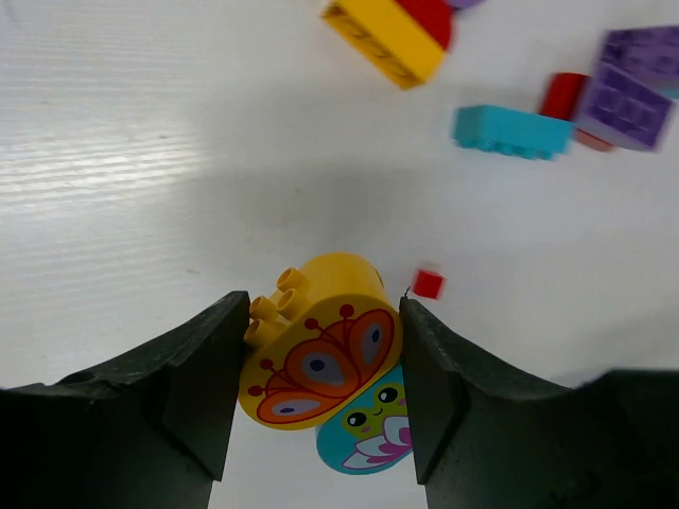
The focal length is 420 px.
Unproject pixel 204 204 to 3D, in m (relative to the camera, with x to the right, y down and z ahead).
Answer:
(-0.076, -0.031, 0.235)

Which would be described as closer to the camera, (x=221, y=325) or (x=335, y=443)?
(x=221, y=325)

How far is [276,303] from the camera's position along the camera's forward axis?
14.2 cm

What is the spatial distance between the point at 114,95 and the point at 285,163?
9.4cm

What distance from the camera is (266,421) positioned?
0.144 meters

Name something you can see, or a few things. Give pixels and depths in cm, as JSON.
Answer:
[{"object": "yellow butterfly brick", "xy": [324, 362], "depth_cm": 13.5}]

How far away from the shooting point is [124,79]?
0.210m

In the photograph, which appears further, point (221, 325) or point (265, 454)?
point (265, 454)

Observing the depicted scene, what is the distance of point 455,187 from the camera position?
27.3 cm

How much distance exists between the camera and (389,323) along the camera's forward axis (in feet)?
0.439

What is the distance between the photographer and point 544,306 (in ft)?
1.038

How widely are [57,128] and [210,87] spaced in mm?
79

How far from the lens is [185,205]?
0.761 feet

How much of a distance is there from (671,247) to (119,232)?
15.97 inches

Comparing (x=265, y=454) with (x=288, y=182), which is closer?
(x=288, y=182)

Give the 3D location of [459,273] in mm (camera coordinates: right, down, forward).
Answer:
(84, 10, 289)

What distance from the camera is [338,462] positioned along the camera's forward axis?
159mm

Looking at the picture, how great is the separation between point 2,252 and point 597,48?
37.9cm
